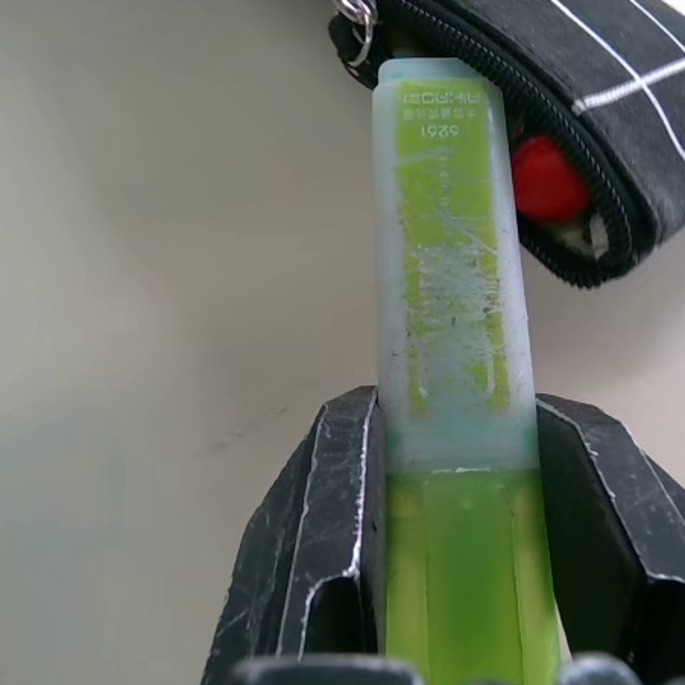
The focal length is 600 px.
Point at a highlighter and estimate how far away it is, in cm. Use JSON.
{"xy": [445, 252], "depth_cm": 9.7}
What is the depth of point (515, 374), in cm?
9.0
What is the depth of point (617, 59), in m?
0.129
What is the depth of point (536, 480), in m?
0.085
